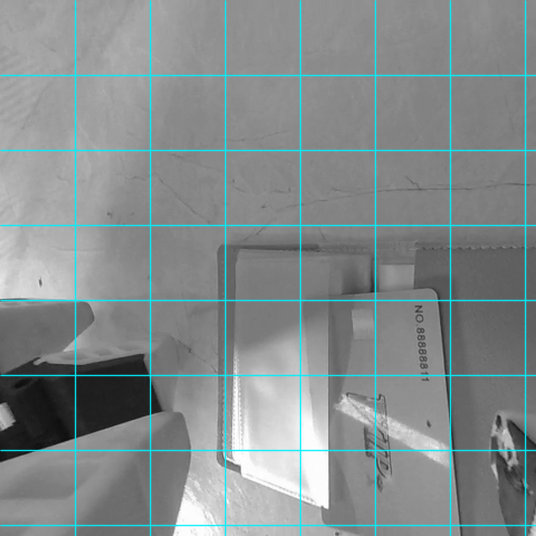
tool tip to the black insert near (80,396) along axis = 56 millimetres
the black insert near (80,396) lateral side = left
